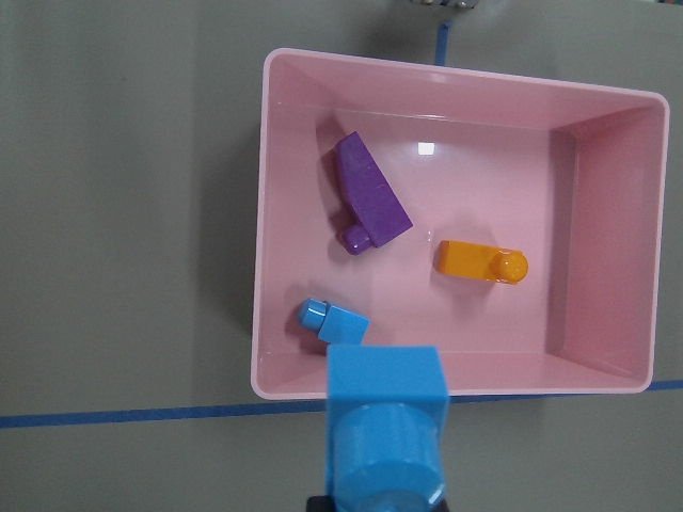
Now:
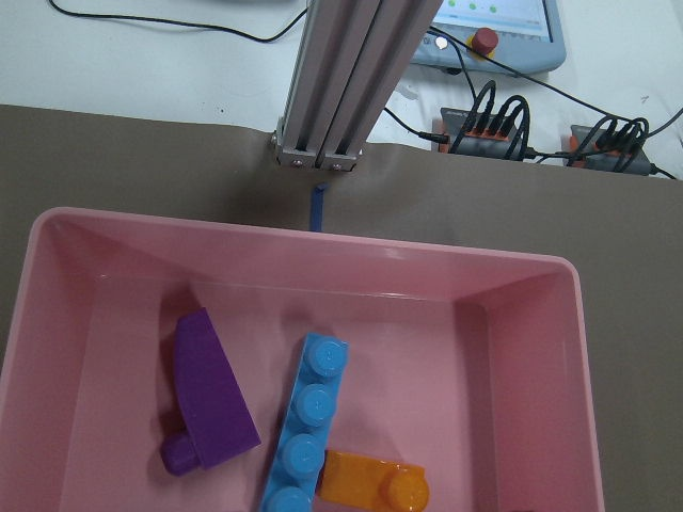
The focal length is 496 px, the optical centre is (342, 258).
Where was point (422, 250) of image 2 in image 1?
[547, 86]
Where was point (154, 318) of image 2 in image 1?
[317, 139]
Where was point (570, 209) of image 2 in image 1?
[660, 47]
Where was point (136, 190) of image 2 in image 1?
[293, 27]
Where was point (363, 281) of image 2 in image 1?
[483, 111]
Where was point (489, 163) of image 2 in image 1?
[594, 0]
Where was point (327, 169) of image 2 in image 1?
[452, 6]
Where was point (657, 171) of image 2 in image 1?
out of view
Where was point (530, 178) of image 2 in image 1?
[630, 16]
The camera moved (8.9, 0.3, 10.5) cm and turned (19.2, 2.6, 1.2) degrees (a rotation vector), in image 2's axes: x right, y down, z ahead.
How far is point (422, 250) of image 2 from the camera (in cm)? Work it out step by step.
Same point in image 1: (547, 86)
Lens distortion: small
Without the rotation = (547, 86) rotated by (-19.2, -2.6, -1.2) degrees = (509, 256)
Parallax in x = 509 − 422 = 87 px
Pixels from centre = 509 − 342 = 167 px
Depth = (focal length × move right − pixels from centre × move ahead) / parallax = (496 × 8.9 − 167 × 10.5) / 87 = (4414.4 − 1753.5) / 87 = 2660.9 / 87 = 30.6 cm
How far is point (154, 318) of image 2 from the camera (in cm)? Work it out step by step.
Same point in image 1: (317, 139)
Lens distortion: small
Without the rotation = (317, 139) rotated by (-19.2, -2.6, -1.2) degrees = (294, 308)
Parallax in x = 294 − 154 = 140 px
Pixels from centre = 294 − 342 = -48 px
Depth = (focal length × move right − pixels from centre × move ahead) / parallax = (496 × 8.9 − (-48) × 10.5) / 140 = (4414.4 − (-504)) / 140 = 4918.4 / 140 = 35.1 cm
